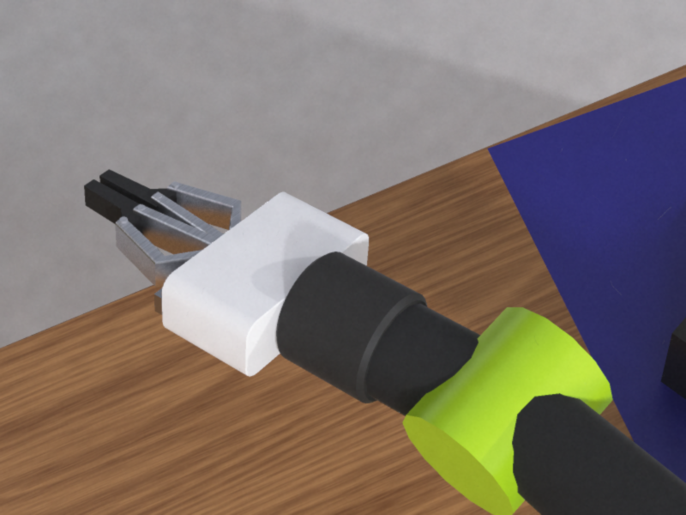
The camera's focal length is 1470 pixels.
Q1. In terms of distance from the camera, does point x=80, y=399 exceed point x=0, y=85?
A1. No

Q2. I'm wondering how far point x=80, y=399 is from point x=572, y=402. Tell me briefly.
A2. Close to 0.423 meters.

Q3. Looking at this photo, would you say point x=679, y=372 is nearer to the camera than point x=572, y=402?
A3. No

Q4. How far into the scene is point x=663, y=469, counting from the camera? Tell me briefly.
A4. Roughly 0.695 meters from the viewpoint.

